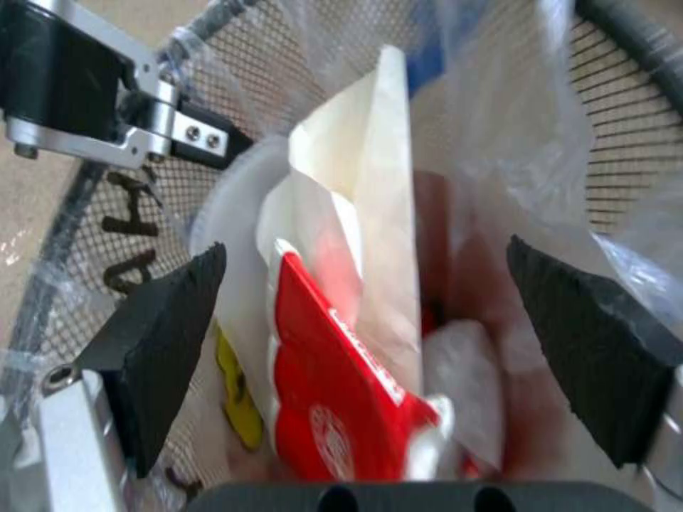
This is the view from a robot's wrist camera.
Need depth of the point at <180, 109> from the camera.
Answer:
6.3 inches
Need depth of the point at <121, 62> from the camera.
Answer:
5.2 inches
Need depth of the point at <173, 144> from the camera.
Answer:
6.4 inches
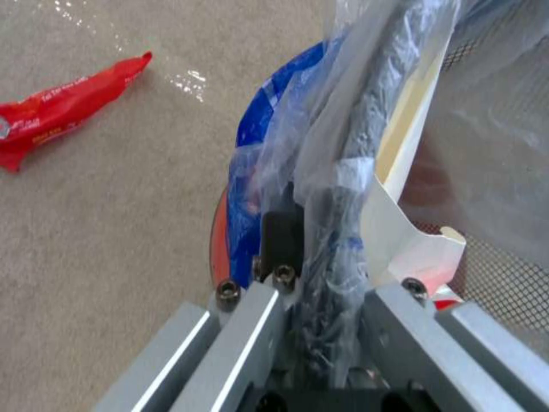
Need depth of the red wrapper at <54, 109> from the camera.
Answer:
13.7 inches
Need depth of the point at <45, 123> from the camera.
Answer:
13.4 inches
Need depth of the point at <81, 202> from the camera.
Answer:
14.2 inches
